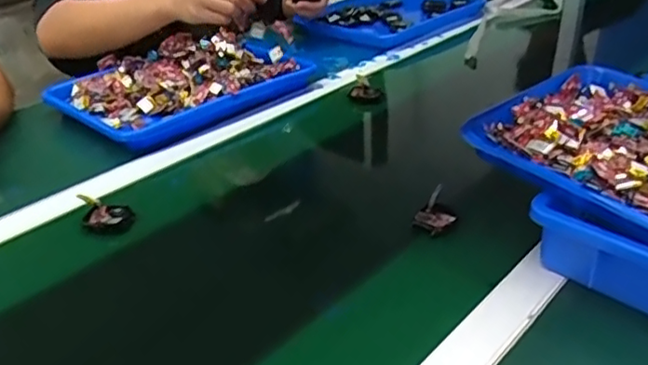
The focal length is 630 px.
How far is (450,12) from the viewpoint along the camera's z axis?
3.940ft

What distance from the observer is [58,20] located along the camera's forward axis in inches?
37.83

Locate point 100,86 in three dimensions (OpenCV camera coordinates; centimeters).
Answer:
(-31.5, -13.6, 88.6)

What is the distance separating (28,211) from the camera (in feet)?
2.082

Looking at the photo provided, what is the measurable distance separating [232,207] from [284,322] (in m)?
0.286

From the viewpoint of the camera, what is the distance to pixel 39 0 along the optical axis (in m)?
1.008

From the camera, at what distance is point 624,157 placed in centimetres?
51.2

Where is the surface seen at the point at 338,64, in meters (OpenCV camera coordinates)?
(0.024, -0.192, 1.026)

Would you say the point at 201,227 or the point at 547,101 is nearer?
the point at 547,101

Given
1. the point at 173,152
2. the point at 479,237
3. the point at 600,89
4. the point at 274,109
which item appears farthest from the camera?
the point at 274,109

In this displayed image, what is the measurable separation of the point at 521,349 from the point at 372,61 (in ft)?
2.142

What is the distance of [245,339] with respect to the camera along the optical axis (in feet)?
4.663

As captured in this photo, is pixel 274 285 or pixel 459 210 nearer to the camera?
pixel 274 285

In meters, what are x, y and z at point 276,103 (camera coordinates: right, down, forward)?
(-0.064, -0.107, 0.857)

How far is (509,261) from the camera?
541 millimetres

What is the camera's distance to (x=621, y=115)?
58.3cm

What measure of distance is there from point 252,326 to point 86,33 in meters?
0.741

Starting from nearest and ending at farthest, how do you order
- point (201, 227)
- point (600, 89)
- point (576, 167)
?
point (576, 167) → point (600, 89) → point (201, 227)

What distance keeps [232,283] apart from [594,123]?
976 mm

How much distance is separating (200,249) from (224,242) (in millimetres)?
55

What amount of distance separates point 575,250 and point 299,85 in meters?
0.513

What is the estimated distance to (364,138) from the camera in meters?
2.498

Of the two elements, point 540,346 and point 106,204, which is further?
point 106,204
